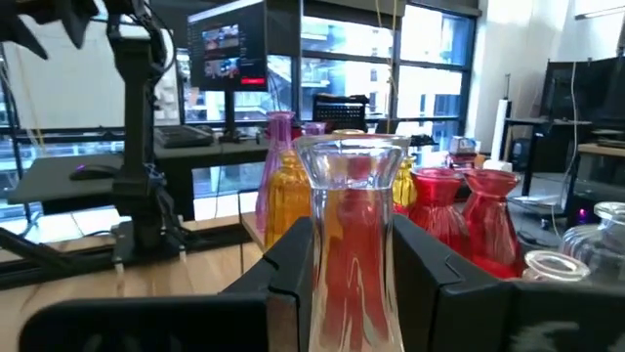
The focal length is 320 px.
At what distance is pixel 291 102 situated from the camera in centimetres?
362.8

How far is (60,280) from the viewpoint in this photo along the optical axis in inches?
21.39

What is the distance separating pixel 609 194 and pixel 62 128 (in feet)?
14.72

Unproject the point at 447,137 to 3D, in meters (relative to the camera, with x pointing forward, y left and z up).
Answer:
(4.828, -1.978, 0.610)

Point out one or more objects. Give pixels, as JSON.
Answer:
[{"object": "clear vase", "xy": [350, 244]}]

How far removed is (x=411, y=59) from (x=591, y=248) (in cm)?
450.9

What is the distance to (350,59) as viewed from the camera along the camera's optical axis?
151.97 inches

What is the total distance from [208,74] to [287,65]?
2.34 m

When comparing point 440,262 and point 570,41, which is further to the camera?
point 570,41

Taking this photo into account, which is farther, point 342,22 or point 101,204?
point 342,22

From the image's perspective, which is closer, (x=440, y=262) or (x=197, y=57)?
(x=440, y=262)

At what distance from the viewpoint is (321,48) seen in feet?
12.07

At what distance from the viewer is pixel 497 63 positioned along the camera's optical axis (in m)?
4.45

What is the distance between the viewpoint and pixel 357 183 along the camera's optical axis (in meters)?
0.09

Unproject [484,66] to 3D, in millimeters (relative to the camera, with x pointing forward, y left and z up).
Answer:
(4419, -2338, 1559)

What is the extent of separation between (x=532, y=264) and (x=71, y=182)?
114.0 centimetres

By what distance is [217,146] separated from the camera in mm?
1124

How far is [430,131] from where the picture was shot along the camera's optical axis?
4673 mm
